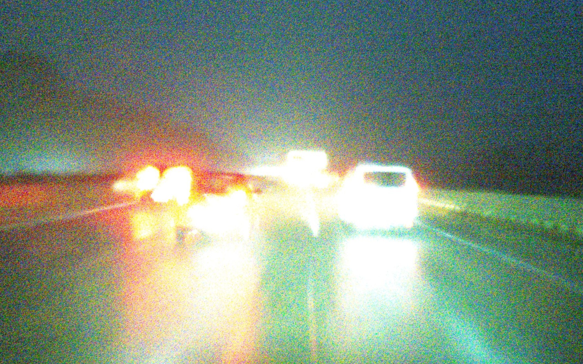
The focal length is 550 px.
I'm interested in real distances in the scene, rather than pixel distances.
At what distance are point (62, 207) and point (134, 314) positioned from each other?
15.2 metres

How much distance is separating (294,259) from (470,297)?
371 centimetres

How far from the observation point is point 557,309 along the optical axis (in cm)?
662

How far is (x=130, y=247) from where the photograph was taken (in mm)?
11108

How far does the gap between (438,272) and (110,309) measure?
5.24 metres

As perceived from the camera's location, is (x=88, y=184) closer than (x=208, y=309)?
No

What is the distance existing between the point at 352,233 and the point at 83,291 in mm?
7361

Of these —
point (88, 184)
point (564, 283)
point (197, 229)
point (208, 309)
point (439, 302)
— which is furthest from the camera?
point (88, 184)

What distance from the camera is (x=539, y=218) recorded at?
17525 mm

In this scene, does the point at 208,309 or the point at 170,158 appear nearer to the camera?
the point at 208,309

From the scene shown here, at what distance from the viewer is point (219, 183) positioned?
10.8 m

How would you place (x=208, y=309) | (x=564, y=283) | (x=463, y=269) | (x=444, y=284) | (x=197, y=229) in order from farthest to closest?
(x=197, y=229)
(x=463, y=269)
(x=564, y=283)
(x=444, y=284)
(x=208, y=309)

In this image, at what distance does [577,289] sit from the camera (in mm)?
7931

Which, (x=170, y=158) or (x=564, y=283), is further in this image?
(x=170, y=158)

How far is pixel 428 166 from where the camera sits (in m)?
13.2

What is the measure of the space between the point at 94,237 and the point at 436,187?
8026 millimetres

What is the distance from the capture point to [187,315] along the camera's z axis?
613 centimetres

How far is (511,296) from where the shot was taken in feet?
23.8

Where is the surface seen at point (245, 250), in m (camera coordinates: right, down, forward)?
(-0.90, 1.28, 10.86)

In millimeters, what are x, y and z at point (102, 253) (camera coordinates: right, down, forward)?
(-3543, 1273, 10468)

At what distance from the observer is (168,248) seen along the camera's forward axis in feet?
35.0

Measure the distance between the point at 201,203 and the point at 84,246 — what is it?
103 inches

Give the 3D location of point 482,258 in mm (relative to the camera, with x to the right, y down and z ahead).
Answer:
(3732, 1435, 10722)
